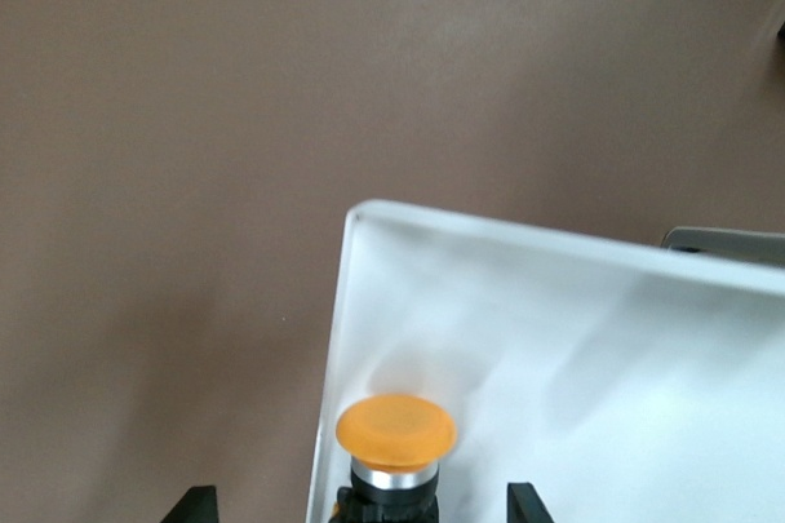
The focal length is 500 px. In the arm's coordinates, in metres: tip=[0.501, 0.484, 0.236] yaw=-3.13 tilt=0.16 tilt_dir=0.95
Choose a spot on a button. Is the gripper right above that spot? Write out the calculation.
Button: pixel (389, 505)
Spot straight below the gripper: (365, 481)
Error right in the picture ≈ 0.008 m
Error up in the picture ≈ -0.009 m
Picture right, in the arm's axes = (cos(yaw), sin(yaw)) = (cos(-3.13), sin(-3.13)) = (-1.000, -0.012)
Picture up, in the arm's axes = (-sin(yaw), cos(yaw)) = (0.012, -1.000)
Move = error right × picture right + error up × picture up = 0.008 × (-1.000, -0.012) + (-0.009) × (0.012, -1.000) = (-0.008, 0.009) m
New position = tip + move = (0.501, 0.484) + (-0.008, 0.009) = (0.493, 0.493) m
Length of the move = √((-0.008)² + 0.009²) = 0.012 m
Lined up (within 0.02 m)? 0.012 < 0.02, so yes
